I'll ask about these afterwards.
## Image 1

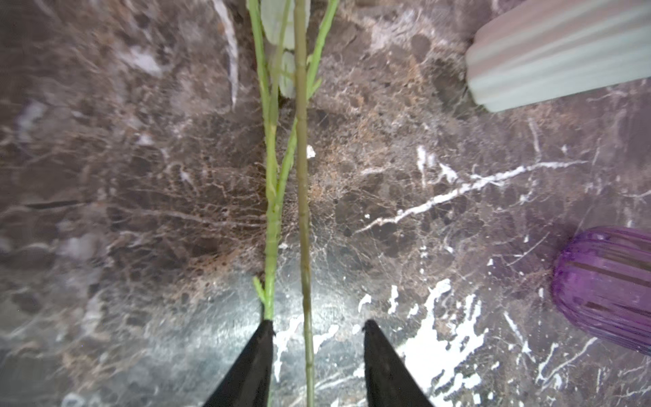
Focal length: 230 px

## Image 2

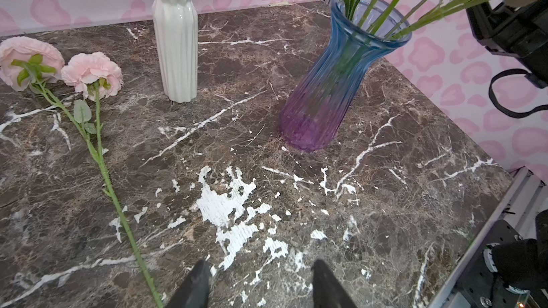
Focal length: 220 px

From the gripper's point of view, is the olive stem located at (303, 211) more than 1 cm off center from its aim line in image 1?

Yes

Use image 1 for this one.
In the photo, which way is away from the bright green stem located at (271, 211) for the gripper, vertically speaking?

Down

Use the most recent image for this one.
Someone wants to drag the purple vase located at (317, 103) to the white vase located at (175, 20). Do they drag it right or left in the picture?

Left

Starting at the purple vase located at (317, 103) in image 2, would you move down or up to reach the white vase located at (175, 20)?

Up

